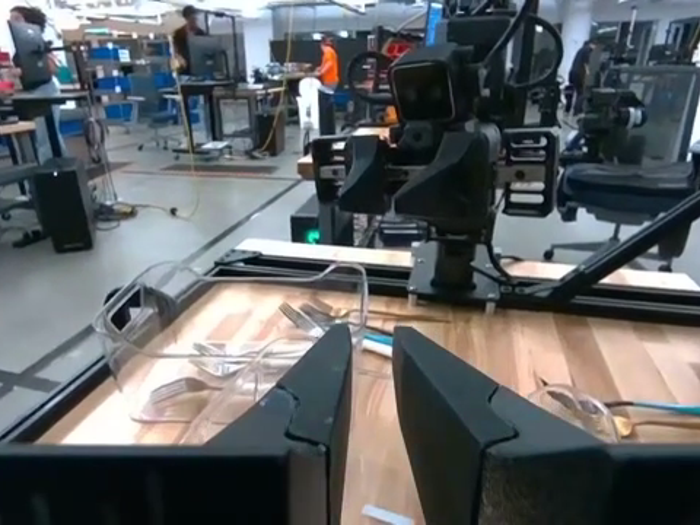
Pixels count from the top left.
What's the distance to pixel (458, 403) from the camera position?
0.07 metres.
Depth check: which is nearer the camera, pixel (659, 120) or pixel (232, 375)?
Pixel (232, 375).
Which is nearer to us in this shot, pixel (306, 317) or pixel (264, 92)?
Pixel (306, 317).
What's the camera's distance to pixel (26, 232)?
3.45 metres.
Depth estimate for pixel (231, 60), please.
5.07 metres.
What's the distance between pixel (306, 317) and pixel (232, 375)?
0.16 metres.
